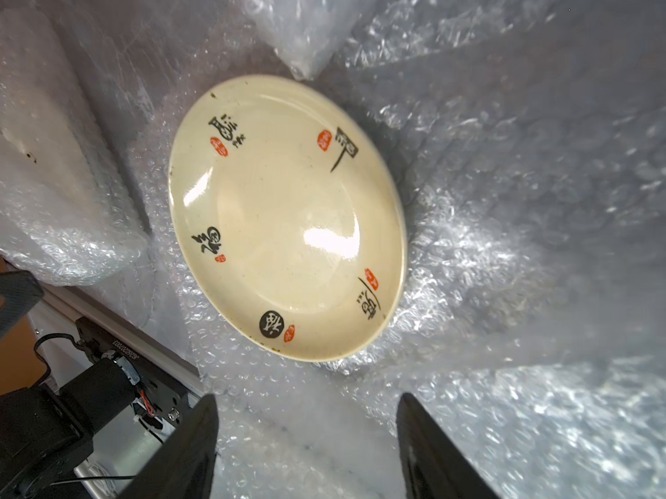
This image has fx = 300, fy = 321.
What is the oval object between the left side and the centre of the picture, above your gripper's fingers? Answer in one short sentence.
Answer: It is a cream-coloured plate decorated with black and red characters.
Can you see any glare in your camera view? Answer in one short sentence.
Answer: Yes, there are bright reflections on shiny surfaces in the view.
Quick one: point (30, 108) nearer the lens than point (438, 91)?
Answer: nope
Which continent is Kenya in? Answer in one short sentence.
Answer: Kenya is in Africa.
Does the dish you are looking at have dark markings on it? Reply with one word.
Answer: Yes
